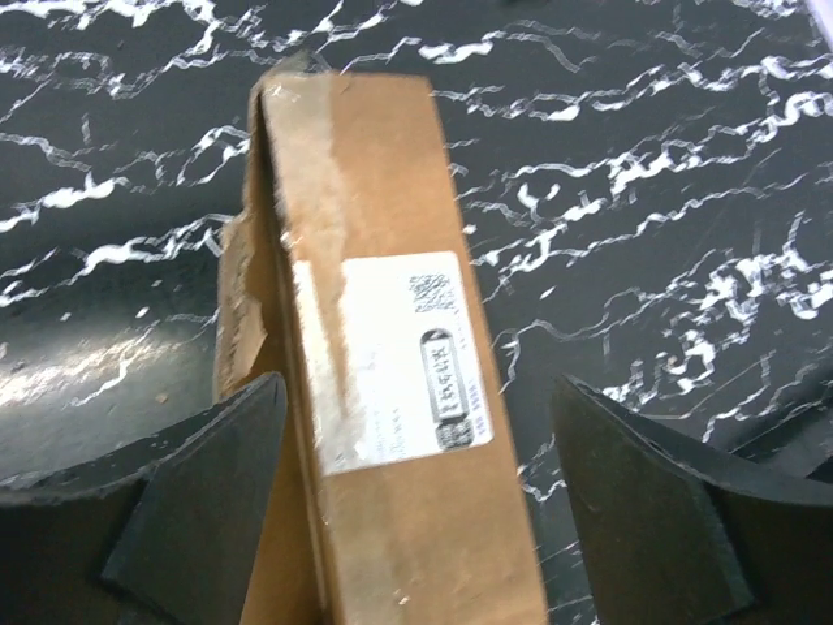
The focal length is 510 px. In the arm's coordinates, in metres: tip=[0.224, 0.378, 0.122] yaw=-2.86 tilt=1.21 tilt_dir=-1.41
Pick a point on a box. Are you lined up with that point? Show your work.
Box: at (392, 327)
Spot straight below the gripper: (386, 403)
Offset right in the picture ≈ 0.002 m
Offset up in the picture ≈ 0.029 m
Picture right, in the arm's axes = (cos(yaw), sin(yaw)) = (cos(-2.86), sin(-2.86)) = (-0.961, -0.278)
Picture up, in the arm's axes = (-sin(yaw), cos(yaw)) = (0.278, -0.961)
Move = offset right × picture right + offset up × picture up = 0.002 × (-0.961, -0.278) + 0.029 × (0.278, -0.961) = (0.006, -0.028) m
Goal = tip + move = (0.224, 0.378) + (0.006, -0.028) = (0.230, 0.350) m
Length of the move = √(0.006² + (-0.028)²) = 0.029 m
Lined up (within 0.02 m)? 0.029 ≥ 0.02, so no
